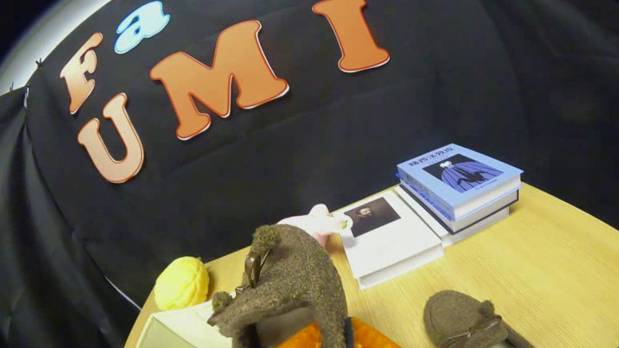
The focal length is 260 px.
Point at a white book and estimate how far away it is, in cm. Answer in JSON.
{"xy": [391, 244], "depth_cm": 46.3}
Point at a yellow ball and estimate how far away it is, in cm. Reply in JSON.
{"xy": [182, 284], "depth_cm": 51.8}
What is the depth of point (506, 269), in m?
0.345
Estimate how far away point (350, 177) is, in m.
0.798
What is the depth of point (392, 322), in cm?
34.9
